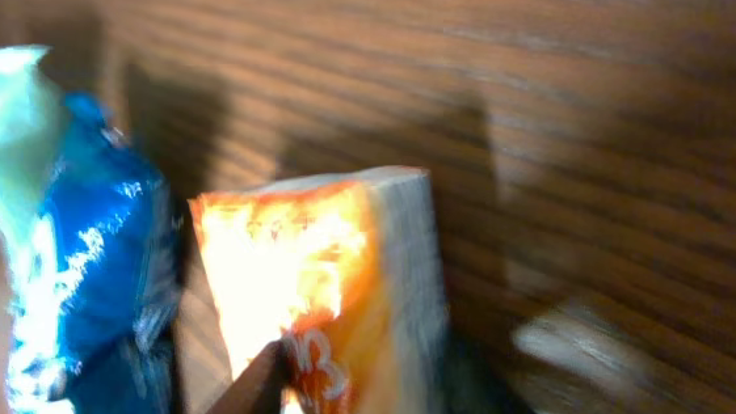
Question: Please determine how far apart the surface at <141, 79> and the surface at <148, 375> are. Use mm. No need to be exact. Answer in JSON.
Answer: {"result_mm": 113}

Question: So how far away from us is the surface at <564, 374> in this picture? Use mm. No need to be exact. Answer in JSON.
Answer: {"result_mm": 83}

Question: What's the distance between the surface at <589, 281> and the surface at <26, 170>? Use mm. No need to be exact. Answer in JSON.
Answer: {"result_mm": 188}

